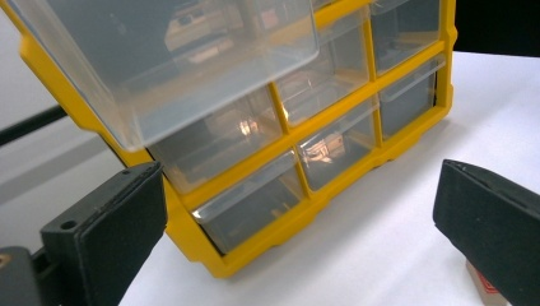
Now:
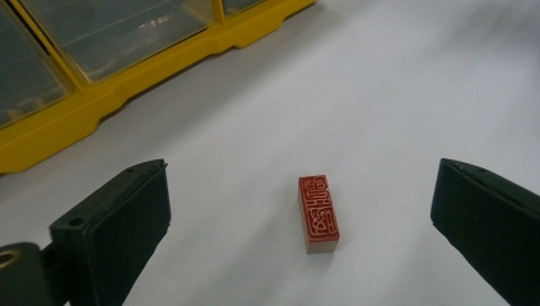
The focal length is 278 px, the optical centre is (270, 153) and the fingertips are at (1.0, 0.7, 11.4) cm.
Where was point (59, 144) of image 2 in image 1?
[296, 229]
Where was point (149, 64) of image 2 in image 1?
[342, 178]
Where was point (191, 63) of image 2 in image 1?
[363, 174]
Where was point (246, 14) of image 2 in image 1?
[396, 138]
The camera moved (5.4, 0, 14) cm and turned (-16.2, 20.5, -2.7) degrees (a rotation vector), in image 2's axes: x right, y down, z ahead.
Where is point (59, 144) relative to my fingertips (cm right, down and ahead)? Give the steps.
In image 1: (296, 229)
Lens distortion: small
With the camera's turn undone = (296, 229) rotated by (16.2, -20.5, 2.7) degrees = (193, 148)
Shift in x = 193 - 59 = 134 px
Pixels from centre = 193 - 270 = -77 px
Depth = (focal length * move right - pixels from centre * move ahead) / shift = (278 * 5.4 - (-77) * 14) / 134 = (1501.2 - (-1078)) / 134 = 2579.2 / 134 = 19.2 cm
Right of the camera: about -14.8 cm
Down from the camera: about -0.6 cm
Offset = (right, down, depth) - fingertips = (-14.8, -0.6, 19.2) - (1.0, 0.7, 11.4) = (-15.8, -1.3, 7.8) cm
Between the fingers? no
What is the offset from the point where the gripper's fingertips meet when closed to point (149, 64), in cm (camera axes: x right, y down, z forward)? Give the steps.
In image 1: (342, 178)
Lens distortion: small
With the camera's turn undone = (342, 178) rotated by (16.2, -20.5, 2.7) degrees = (241, 99)
Shift in x = 241 - 149 = 92 px
Pixels from centre = 241 - 270 = -29 px
Depth = (focal length * move right - pixels from centre * move ahead) / shift = (278 * 5.4 - (-29) * 14) / 92 = (1501.2 - (-406)) / 92 = 1907.2 / 92 = 20.7 cm
Right of the camera = (x - centre x) * depth / focal length = (149 - 270) * 20.7 / 278 = -9.0 cm
Down from the camera = (y - centre y) * depth / focal length = (64 - 153) * 20.7 / 278 = -6.6 cm
Offset = (right, down, depth) - fingertips = (-9.0, -6.6, 20.7) - (1.0, 0.7, 11.4) = (-10.0, -7.3, 9.3) cm
Between the fingers? no
